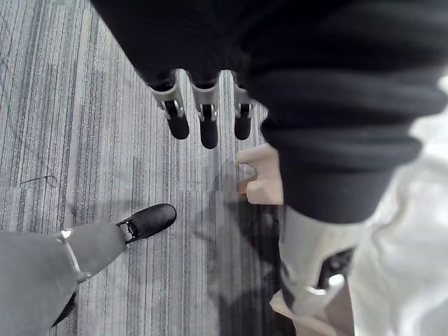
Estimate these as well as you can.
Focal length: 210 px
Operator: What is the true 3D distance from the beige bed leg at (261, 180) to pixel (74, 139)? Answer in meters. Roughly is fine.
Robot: 0.50 meters or so.
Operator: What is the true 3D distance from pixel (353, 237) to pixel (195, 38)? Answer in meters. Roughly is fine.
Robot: 0.08 meters or so.
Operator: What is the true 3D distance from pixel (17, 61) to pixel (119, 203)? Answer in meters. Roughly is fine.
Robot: 0.44 meters or so.
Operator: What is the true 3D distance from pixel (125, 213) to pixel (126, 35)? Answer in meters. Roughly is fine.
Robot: 0.58 meters or so.
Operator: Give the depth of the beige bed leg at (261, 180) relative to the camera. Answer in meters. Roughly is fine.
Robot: Roughly 0.42 meters from the viewpoint.
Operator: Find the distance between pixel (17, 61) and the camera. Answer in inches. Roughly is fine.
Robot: Estimated at 21 inches.
